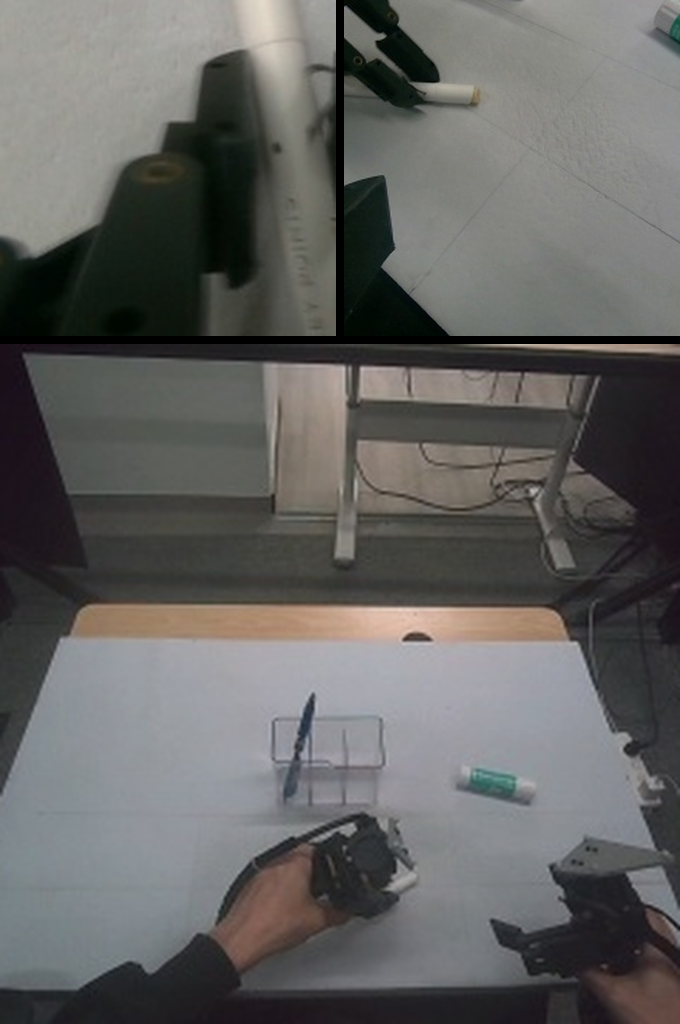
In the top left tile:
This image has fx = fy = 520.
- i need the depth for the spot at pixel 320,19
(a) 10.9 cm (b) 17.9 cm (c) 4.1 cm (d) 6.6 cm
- (a) 10.9 cm
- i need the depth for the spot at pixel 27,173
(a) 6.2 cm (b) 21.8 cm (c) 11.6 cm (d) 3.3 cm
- (c) 11.6 cm
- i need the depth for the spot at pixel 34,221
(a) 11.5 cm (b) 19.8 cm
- (a) 11.5 cm
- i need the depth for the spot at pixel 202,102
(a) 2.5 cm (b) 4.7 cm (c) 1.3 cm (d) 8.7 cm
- (d) 8.7 cm
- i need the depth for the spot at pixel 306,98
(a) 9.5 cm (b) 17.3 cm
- (a) 9.5 cm
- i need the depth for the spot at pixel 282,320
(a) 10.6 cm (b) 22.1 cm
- (a) 10.6 cm
